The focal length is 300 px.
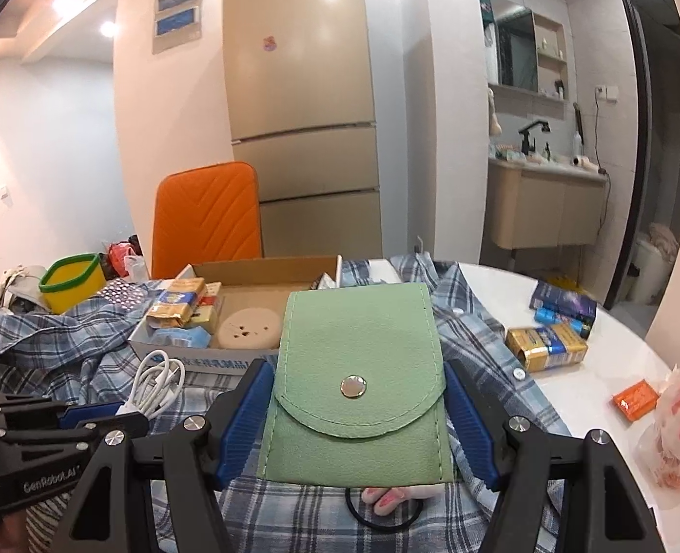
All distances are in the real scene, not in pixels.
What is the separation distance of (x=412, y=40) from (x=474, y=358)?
1.434m

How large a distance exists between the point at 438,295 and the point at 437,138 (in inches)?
36.26

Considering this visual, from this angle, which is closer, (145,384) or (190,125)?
(145,384)

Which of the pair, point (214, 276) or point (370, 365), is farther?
point (214, 276)

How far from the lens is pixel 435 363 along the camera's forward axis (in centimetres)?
11.1

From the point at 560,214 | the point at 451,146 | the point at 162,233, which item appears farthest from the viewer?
the point at 560,214

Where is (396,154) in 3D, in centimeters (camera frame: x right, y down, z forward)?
(29.7, -65.9, 150.0)

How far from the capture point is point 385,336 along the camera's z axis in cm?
12.4

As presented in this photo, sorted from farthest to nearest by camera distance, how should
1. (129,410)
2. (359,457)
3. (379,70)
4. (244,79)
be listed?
(379,70) → (244,79) → (129,410) → (359,457)

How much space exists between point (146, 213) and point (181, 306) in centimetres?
162.3

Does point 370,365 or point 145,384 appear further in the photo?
point 145,384

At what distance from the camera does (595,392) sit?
0.198 meters

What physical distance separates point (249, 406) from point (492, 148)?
56.33 inches

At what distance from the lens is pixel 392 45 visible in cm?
120.6

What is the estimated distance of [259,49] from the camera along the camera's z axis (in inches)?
31.27

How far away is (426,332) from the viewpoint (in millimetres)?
122

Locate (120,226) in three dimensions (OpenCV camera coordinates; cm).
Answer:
(-246.3, -57.0, 265.2)

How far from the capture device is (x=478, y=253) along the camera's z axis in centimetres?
127.2

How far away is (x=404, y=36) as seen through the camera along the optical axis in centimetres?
113.2

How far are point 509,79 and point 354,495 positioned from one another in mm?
1877

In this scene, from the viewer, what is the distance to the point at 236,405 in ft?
0.270

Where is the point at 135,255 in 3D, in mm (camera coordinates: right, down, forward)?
(-1869, -204, 2263)

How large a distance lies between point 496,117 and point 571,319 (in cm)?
154.5
